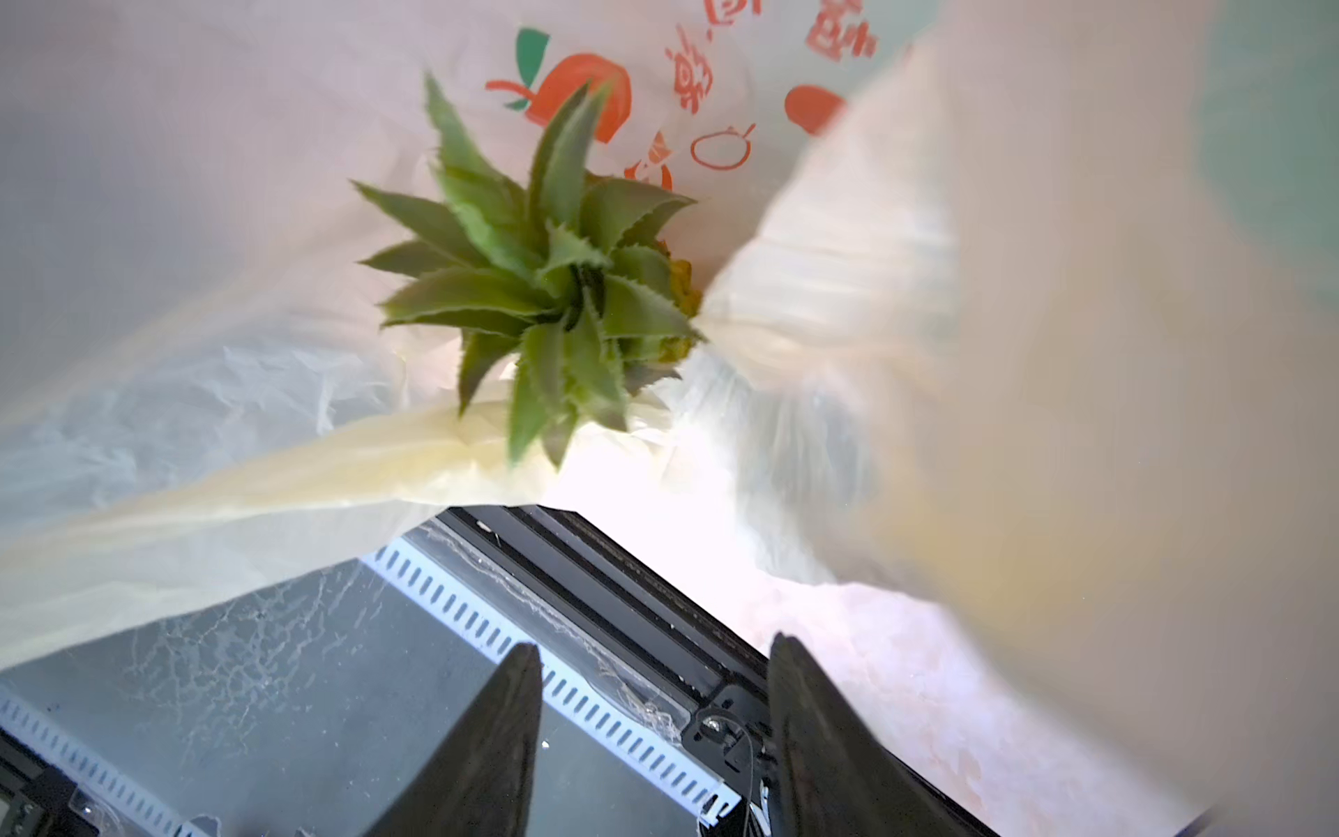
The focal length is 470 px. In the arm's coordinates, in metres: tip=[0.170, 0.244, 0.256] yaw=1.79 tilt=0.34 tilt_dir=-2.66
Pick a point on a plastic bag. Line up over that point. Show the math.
Plastic bag: at (1071, 379)
Spot straight below the gripper: (689, 431)
Error right in the picture ~ 0.254 m
Error up in the picture ~ 0.039 m
Picture right, in the arm's axes = (cos(yaw), sin(yaw)) = (cos(1.79), sin(1.79)) = (-0.217, 0.976)
Picture up, in the arm's axes = (-sin(yaw), cos(yaw)) = (-0.976, -0.217)
Move = error right * picture right + error up * picture up = 0.254 * (-0.217, 0.976) + 0.039 * (-0.976, -0.217) = (-0.093, 0.239) m
Target = tip + move = (0.170, 0.244) + (-0.093, 0.239) = (0.077, 0.483) m
Distance to move = sqrt((-0.093)**2 + 0.239**2) = 0.256 m
Lined up before the move (within 0.02 m)? 0.256 >= 0.02, so no
